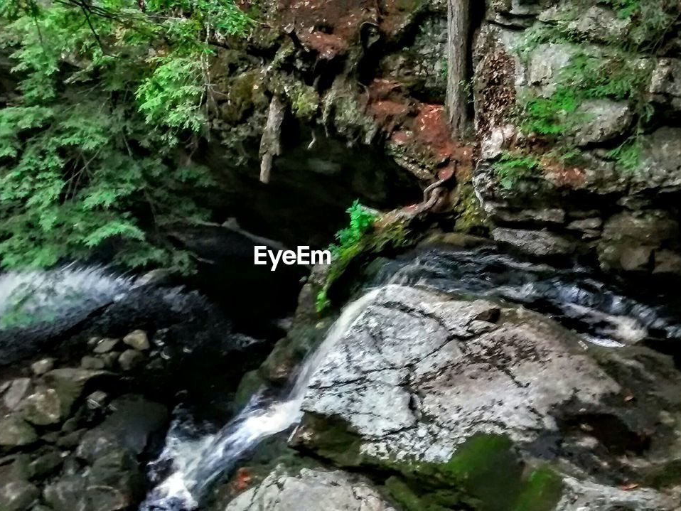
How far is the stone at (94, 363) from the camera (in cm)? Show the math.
Edges: (80, 362), (106, 364)
Actual size ~ 36.8 cm
Size in pixels = sqrt((106 - 80)**2 + (364 - 362)**2) = 26 px
Focal length ~ 530 px
Depth = focal length * actual size / size in pixels = 530 * 36.8 / 26 = 750.2 cm
